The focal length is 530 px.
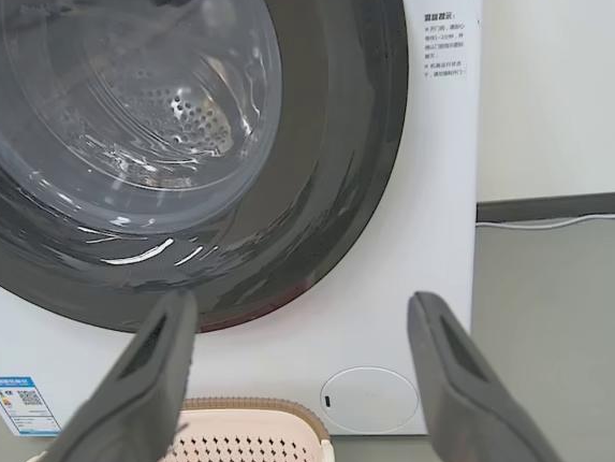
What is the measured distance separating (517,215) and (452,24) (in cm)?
76.6

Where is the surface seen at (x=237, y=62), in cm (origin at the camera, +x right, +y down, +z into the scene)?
(-6.3, -14.9, 48.3)

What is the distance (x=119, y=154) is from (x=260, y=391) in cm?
31.5

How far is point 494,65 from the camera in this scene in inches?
39.24

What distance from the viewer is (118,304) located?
21.59 inches

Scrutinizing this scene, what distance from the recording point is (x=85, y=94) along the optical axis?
20.61 inches

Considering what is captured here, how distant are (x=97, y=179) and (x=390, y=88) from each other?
313mm

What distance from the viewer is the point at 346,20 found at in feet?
1.338

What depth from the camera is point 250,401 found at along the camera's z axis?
58.4cm

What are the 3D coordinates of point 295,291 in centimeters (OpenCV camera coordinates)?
(-1.3, 5.9, 51.9)

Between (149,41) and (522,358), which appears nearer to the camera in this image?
(149,41)

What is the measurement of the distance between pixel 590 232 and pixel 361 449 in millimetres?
612

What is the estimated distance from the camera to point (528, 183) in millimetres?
1127

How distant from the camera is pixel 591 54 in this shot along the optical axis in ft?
3.252

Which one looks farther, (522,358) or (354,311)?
(522,358)

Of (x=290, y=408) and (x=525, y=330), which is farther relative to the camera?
(x=525, y=330)

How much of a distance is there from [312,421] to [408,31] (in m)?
0.364

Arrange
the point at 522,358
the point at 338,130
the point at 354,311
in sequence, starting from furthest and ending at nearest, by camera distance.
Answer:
the point at 522,358, the point at 354,311, the point at 338,130

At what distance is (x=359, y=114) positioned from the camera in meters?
0.439

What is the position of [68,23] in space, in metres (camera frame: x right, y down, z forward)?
(-0.217, -0.187, 0.488)

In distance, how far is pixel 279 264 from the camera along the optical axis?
505 millimetres

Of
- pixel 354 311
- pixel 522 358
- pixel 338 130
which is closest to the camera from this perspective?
pixel 338 130

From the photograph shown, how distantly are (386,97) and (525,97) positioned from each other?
72.1 cm
